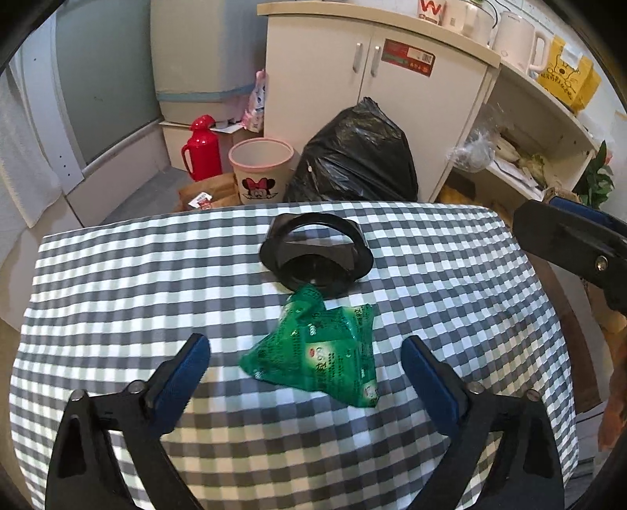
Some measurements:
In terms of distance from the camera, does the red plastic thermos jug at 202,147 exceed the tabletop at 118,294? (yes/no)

yes

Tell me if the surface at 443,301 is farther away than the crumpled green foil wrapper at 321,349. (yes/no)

yes

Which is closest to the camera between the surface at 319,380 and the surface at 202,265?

Of the two, the surface at 319,380 and the surface at 202,265, the one nearest the camera is the surface at 319,380.

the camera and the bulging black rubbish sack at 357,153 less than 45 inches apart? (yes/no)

yes

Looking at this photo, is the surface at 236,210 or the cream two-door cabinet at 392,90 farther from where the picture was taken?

Comparing how far the surface at 236,210 and the cream two-door cabinet at 392,90 are from the camera, the farther is the cream two-door cabinet at 392,90.

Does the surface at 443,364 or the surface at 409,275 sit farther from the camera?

Ranking the surface at 443,364 and the surface at 409,275 by depth, the farther comes out as the surface at 409,275.

